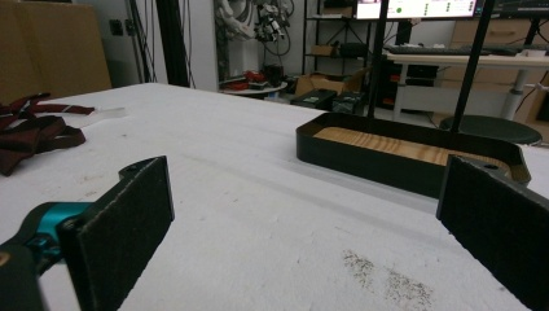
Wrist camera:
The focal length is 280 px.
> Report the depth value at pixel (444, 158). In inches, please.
about 11.2 inches
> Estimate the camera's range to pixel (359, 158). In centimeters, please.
about 26.1 centimeters
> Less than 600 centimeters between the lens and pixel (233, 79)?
yes
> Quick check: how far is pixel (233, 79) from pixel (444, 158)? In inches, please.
about 113.1 inches
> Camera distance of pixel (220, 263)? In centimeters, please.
about 17.3 centimeters
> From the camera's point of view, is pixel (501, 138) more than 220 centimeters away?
no
